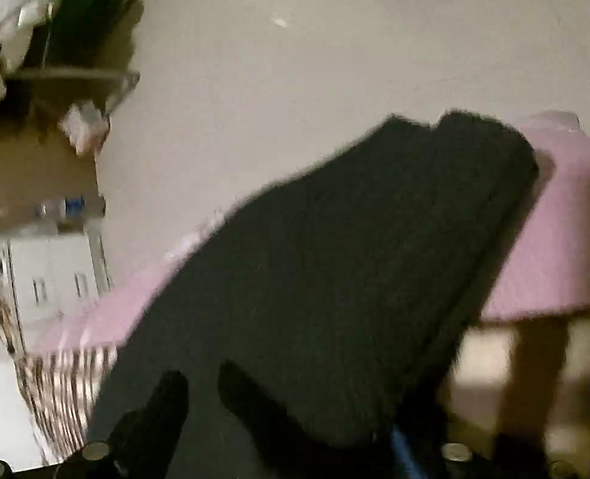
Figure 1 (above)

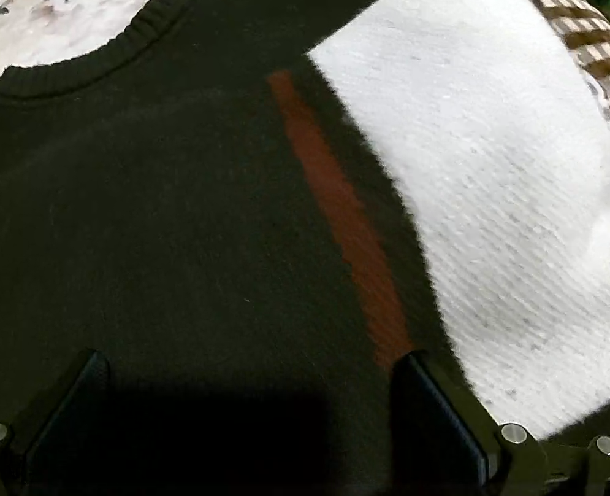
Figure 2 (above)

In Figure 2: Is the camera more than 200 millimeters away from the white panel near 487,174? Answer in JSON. {"answer": false}
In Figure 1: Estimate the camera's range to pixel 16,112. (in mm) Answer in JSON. {"answer_mm": 1192}
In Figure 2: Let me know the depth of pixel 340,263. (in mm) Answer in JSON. {"answer_mm": 128}
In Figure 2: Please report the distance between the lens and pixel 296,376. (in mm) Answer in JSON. {"answer_mm": 116}
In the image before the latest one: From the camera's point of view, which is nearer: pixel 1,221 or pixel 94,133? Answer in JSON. {"answer": "pixel 1,221"}
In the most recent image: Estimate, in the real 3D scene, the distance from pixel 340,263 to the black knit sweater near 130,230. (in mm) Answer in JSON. {"answer_mm": 81}
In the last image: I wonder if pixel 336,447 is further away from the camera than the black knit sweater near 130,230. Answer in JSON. {"answer": false}
